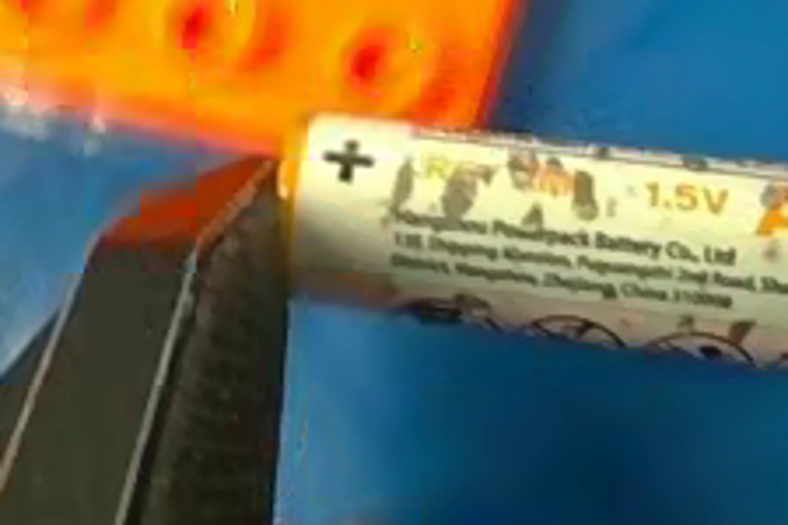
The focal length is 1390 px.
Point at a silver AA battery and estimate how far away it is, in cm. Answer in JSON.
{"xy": [632, 250], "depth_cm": 9.6}
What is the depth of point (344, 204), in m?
0.10
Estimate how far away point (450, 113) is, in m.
0.12
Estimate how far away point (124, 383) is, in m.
0.07
